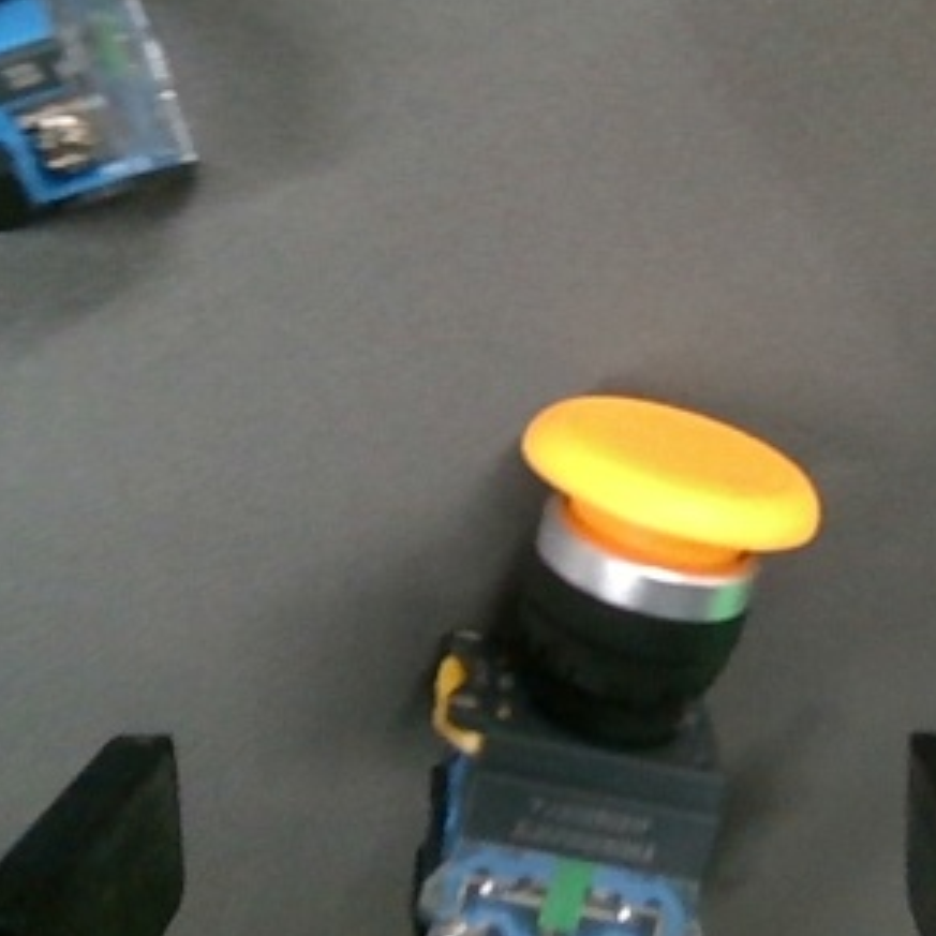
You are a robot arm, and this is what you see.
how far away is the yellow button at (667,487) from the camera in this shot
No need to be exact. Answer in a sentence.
The yellow button at (667,487) has a depth from the camera of 15 cm.
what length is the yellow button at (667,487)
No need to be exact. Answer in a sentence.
Lengthwise, the yellow button at (667,487) comes in at around 4 cm.
